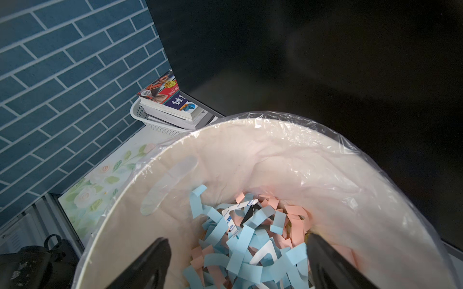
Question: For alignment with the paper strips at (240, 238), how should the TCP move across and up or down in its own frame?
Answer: 1.2 centimeters to the right, then 16.6 centimeters down.

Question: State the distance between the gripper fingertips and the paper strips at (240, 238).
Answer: About 20.8 centimeters.

